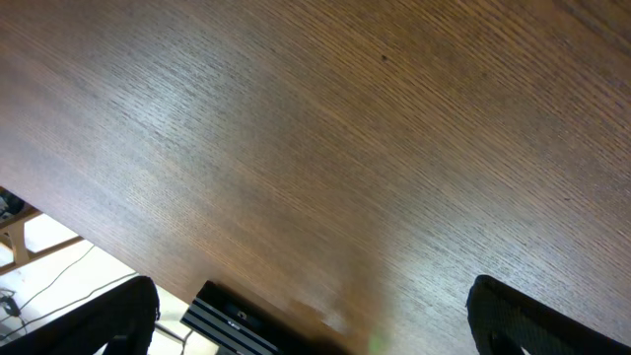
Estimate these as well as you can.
(1) For this image, determine the depth of pixel 60,107. Answer in a sentence.
Solution: It's roughly 25.6 centimeters from the lens.
(2) Roughly how much farther back than pixel 255,78 is pixel 35,84? Answer in a sentence.
Solution: Pixel 35,84 is 5.2 centimeters farther back.
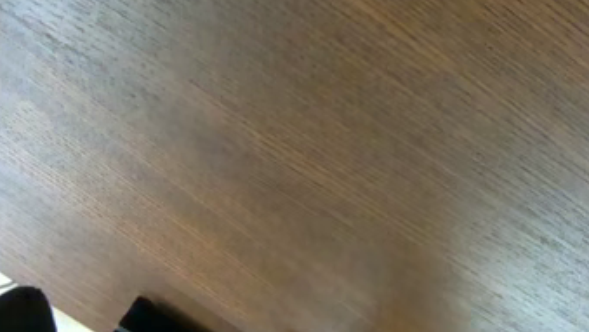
(3) For this image, determine the depth of pixel 330,186. Answer in a sentence.
Solution: It's roughly 24.2 centimeters from the lens.
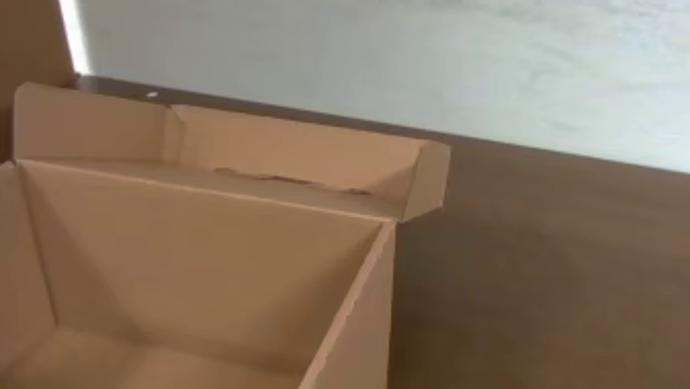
(4) For this image, determine the depth of pixel 240,25. Answer in a sentence.
Solution: It's roughly 67.7 centimeters from the lens.
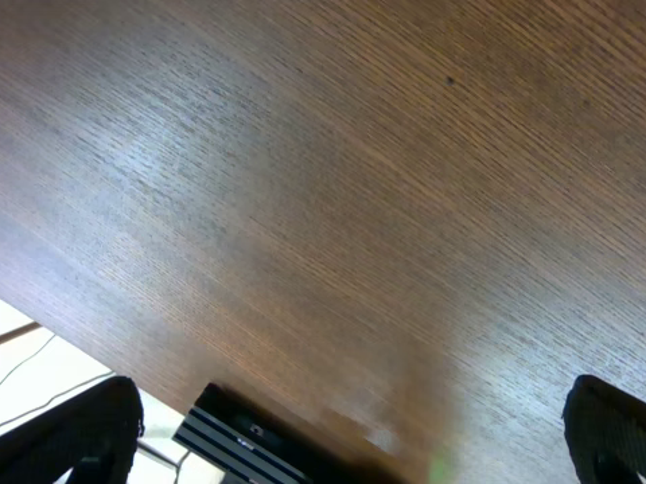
(5) For this image, determine the depth of pixel 498,96. Answer in a sentence.
Solution: It's roughly 16.7 centimeters from the lens.
